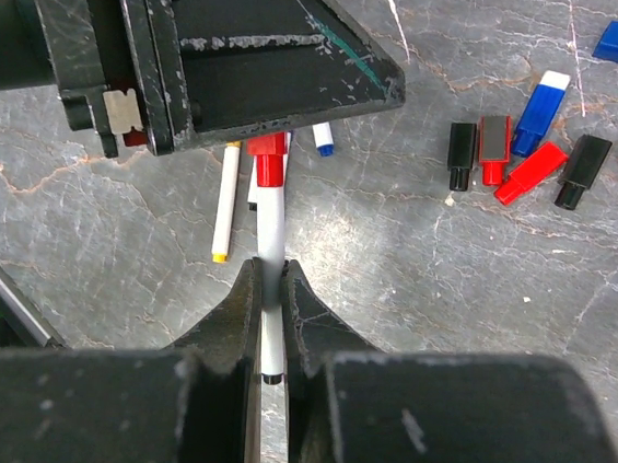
I want to know how far the blue cap near (326, 150) is from the camera.
[a] 19 in
[b] 10 in
=> b
